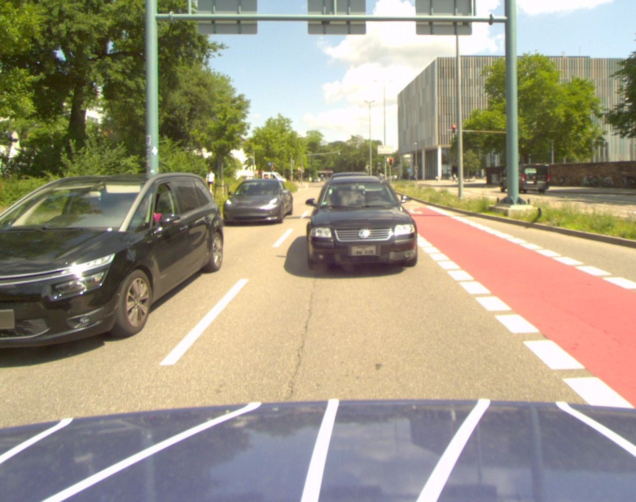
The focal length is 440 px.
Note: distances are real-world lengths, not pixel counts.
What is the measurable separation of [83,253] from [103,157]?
815 inches

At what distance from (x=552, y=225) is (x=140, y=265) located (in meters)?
9.74

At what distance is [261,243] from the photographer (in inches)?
437

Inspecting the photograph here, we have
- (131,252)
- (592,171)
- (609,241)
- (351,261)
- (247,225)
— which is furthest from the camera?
(592,171)

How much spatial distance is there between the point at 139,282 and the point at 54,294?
96cm

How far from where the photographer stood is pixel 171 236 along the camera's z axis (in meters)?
5.11

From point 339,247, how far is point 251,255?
3.50 metres

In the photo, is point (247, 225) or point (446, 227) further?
point (247, 225)

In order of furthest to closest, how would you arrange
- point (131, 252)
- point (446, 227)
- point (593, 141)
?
point (593, 141), point (446, 227), point (131, 252)

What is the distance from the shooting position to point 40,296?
383 cm

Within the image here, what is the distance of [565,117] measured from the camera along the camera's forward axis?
146 ft

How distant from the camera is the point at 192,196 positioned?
268 inches

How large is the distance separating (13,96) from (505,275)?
8053mm

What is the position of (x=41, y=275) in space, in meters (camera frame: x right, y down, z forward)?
(-2.37, 0.18, 3.98)

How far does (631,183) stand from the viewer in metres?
34.1

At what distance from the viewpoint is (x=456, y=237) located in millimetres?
10777

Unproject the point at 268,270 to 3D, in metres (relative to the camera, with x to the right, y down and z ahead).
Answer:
(-0.87, 0.30, 8.00)

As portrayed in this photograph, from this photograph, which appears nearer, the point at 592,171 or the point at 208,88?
the point at 208,88

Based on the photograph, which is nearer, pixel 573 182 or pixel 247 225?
pixel 247 225

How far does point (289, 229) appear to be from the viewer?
532 inches

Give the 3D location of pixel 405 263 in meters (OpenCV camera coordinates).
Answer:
(1.28, 0.16, 6.53)

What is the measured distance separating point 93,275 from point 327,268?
315 cm

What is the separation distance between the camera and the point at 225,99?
40.9 meters
